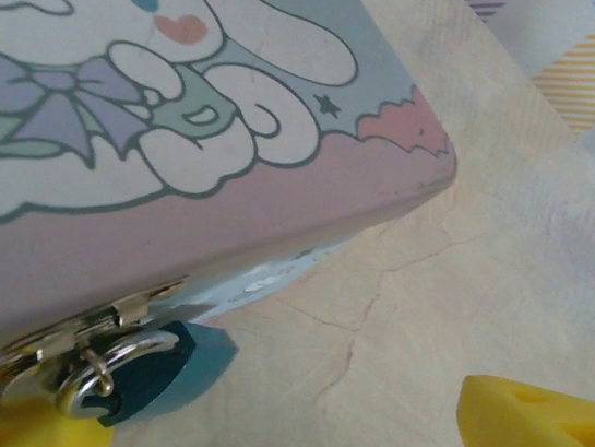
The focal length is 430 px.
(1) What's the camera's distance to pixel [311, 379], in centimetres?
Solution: Roughly 13.8 centimetres.
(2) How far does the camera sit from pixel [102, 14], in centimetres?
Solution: Roughly 6.3 centimetres.
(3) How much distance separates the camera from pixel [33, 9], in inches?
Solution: Roughly 2.2 inches.
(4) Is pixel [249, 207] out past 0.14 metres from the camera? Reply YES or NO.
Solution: NO.
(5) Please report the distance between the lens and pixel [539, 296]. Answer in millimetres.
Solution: Roughly 252 millimetres.
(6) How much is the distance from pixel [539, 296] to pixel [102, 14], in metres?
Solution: Roughly 0.265 metres.
